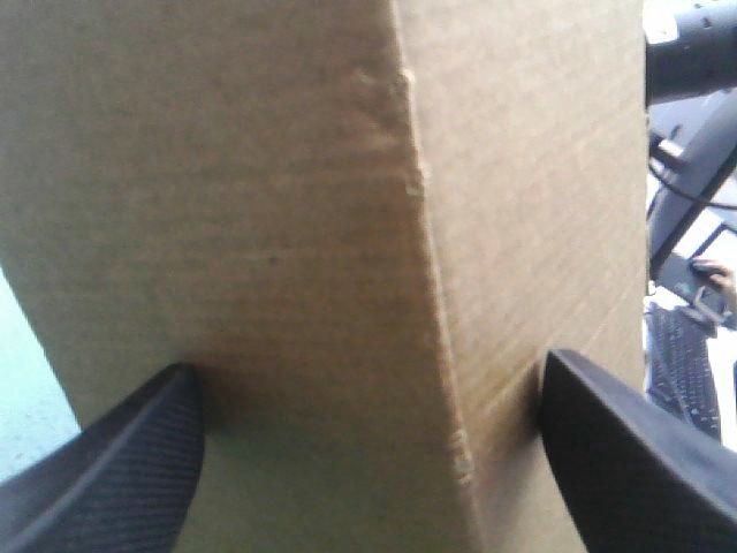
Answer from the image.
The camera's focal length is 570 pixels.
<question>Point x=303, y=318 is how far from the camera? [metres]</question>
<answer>0.099 metres.</answer>
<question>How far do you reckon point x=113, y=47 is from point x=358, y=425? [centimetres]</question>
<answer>7.8 centimetres.</answer>
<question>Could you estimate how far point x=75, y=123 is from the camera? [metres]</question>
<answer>0.108 metres.</answer>
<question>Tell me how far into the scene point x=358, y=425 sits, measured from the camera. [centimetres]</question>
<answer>10.3 centimetres.</answer>
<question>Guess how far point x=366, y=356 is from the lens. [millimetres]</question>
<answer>96 millimetres.</answer>
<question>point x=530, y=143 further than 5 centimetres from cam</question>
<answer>Yes.</answer>
